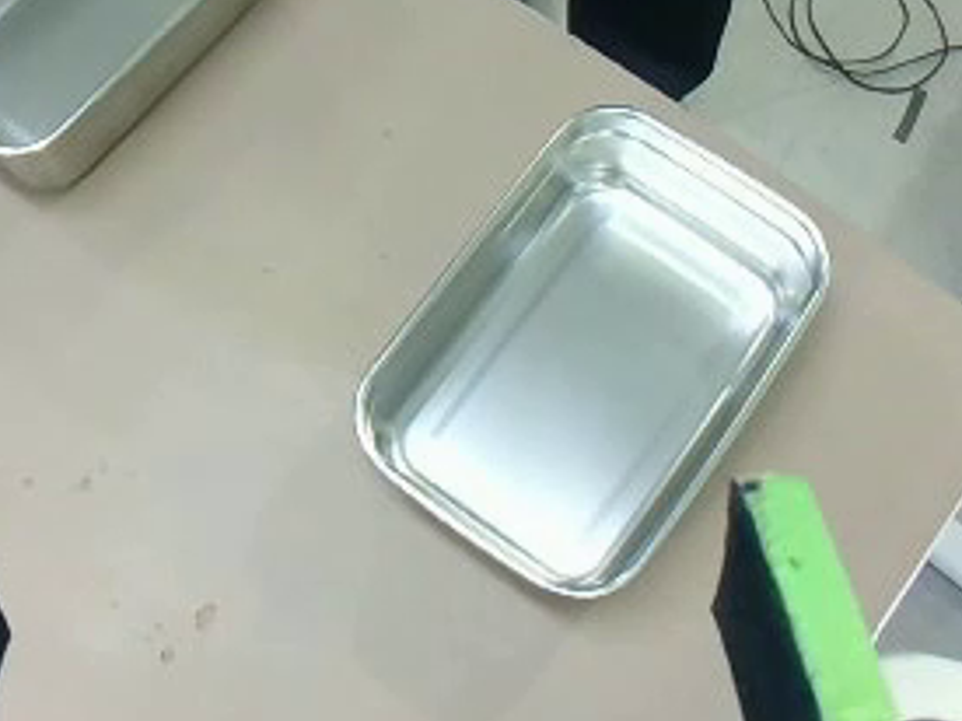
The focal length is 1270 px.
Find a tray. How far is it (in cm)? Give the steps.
Pixel: (564, 390)
Edges: (462, 253), (727, 442)
Size in pixels = √((727 − 462)² + (442 − 253)²) = 325 px
True size ≈ 13.7 cm
Distance from the camera = focal length × true size / size in pixels = 1270 × 13.7 / 325 = 53.5 cm
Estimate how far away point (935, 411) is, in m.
0.506
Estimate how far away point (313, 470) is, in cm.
52.1
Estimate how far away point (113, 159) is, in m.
0.589
